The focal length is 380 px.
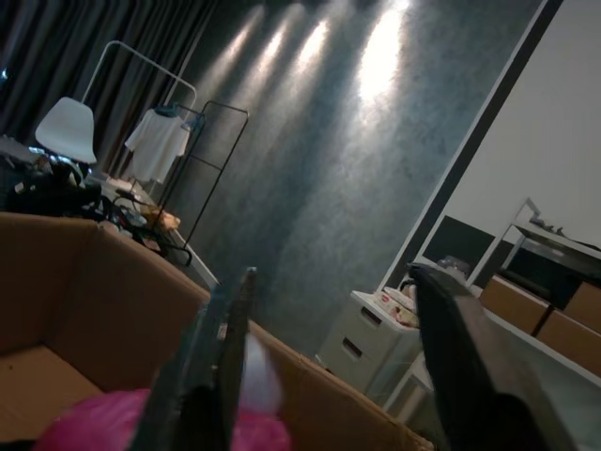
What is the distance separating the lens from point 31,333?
2.724ft

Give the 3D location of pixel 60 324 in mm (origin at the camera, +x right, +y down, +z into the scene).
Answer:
(-572, 245, 903)

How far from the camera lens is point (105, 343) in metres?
0.866

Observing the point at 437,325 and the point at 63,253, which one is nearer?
the point at 437,325

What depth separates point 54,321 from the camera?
2.977ft

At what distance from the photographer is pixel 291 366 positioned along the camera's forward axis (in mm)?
820

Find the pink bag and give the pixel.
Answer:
[123,427]

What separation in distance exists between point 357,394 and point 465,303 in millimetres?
812

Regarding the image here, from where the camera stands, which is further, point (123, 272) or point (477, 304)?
point (123, 272)

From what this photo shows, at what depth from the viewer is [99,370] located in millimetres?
859

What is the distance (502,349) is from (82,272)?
101.6cm

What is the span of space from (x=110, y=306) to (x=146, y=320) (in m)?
0.105

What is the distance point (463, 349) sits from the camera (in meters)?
0.075

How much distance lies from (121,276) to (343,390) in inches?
22.05

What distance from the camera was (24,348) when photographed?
2.705ft

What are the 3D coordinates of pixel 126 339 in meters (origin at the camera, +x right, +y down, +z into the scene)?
(-0.392, 0.265, 0.853)

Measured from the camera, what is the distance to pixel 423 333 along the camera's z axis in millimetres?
96
